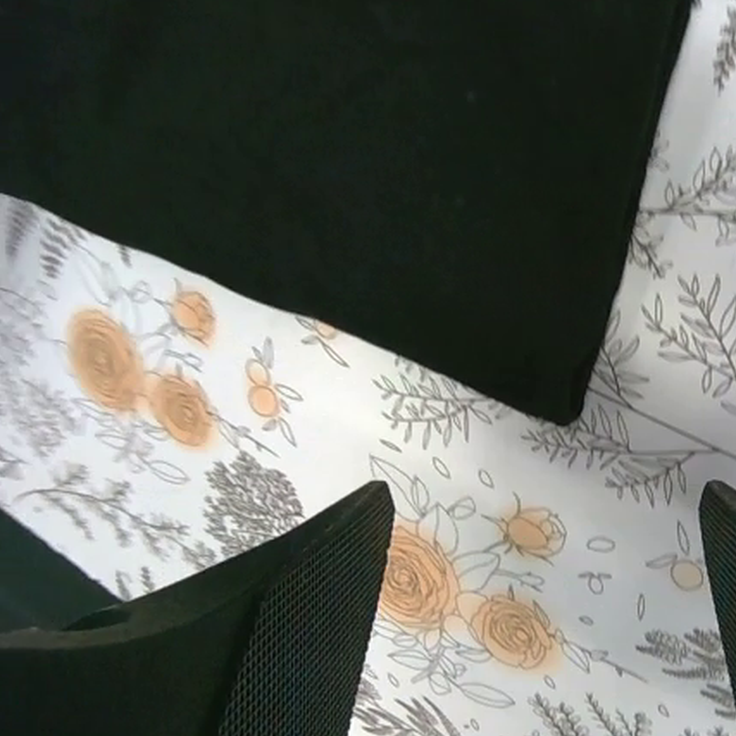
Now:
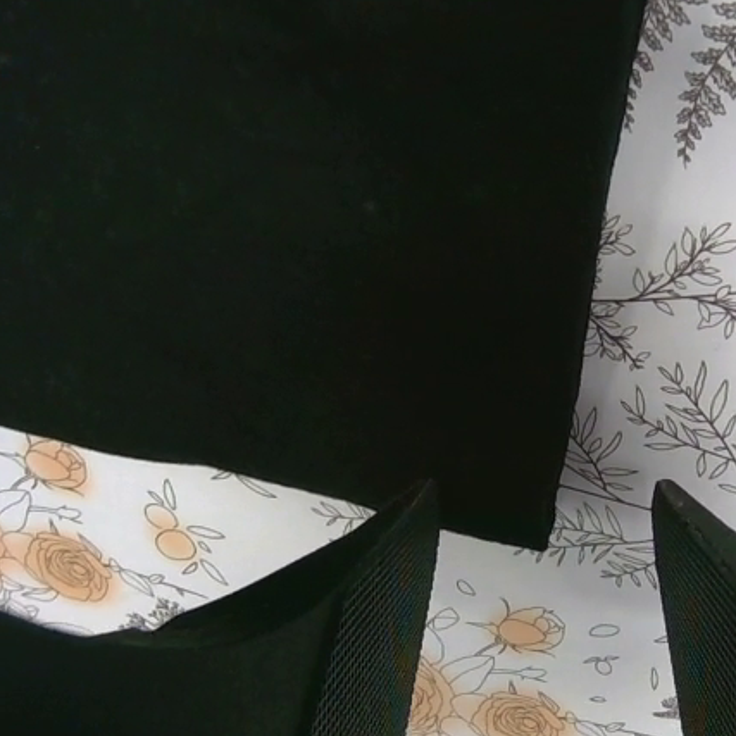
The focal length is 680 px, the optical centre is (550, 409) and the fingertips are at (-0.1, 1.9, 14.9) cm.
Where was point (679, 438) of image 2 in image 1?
[690, 351]
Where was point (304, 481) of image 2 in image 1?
[377, 334]
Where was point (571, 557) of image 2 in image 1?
[581, 460]
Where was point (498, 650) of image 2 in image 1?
[505, 549]
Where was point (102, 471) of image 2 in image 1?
[224, 325]
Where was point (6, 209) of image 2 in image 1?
[206, 77]
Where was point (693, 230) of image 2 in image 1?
[721, 149]
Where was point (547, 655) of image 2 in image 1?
[546, 563]
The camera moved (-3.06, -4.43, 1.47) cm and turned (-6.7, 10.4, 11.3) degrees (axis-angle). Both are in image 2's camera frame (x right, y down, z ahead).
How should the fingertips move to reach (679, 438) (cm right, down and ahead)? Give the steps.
Match in image 1: (690, 351)
Lens distortion: small
Corrected for the turn = (690, 351) rotated by (6.7, -10.4, -11.3) degrees = (545, 258)
Disparity in y = 258 - 438 = -180 px
Pixels from centre = 258 - 409 = -151 px
Depth = (focal length * move down - pixels from centre * move ahead) / disparity = (680 * (-4.43) - (-151) * 1.47) / (-180) = (-3012.4 - (-221.97)) / (-180) = -2790.43 / (-180) = 15.5 cm
Right of the camera = (x - centre x) * depth / focal length = (679 - 550) * 15.5 / 680 = 2.9 cm
Down from the camera = (y - centre y) * depth / focal length = (438 - 409) * 15.5 / 680 = 0.7 cm
From the fingertips = (right, down, depth) - fingertips = (2.9, 0.7, 15.5) - (-0.1, 1.9, 14.9) = (3.0, -1.2, 0.6) cm
Between the fingers? maybe
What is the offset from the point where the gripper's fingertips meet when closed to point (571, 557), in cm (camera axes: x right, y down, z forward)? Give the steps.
Match in image 1: (581, 460)
Lens distortion: small
Corrected for the turn = (581, 460) rotated by (6.7, -10.4, -11.3) degrees = (459, 386)
Disparity in y = 386 - 557 = -171 px
Pixels from centre = 386 - 409 = -23 px
Depth = (focal length * move down - pixels from centre * move ahead) / disparity = (680 * (-4.43) - (-23) * 1.47) / (-171) = (-3012.4 - (-33.81)) / (-171) = -2978.59 / (-171) = 17.4 cm
Right of the camera = (x - centre x) * depth / focal length = (571 - 550) * 17.4 / 680 = 0.5 cm
Down from the camera = (y - centre y) * depth / focal length = (557 - 409) * 17.4 / 680 = 3.8 cm
From the fingertips = (right, down, depth) - fingertips = (0.5, 3.8, 17.4) - (-0.1, 1.9, 14.9) = (0.6, 1.9, 2.5) cm
Between the fingers? no
